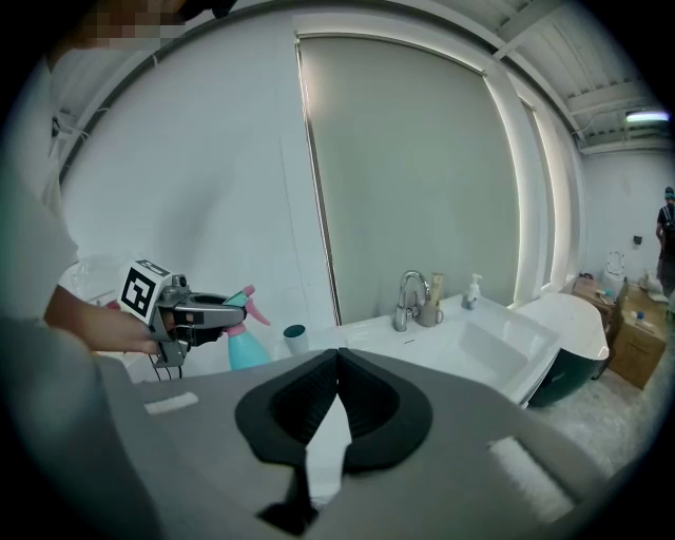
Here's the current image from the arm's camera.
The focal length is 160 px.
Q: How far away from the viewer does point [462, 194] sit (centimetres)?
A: 70.3 cm
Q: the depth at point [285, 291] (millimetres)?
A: 576 mm
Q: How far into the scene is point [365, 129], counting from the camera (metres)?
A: 0.593 m
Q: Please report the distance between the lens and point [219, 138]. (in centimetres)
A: 42.3 cm
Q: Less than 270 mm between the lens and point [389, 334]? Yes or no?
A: no
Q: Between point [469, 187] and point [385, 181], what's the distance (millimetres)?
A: 546 mm
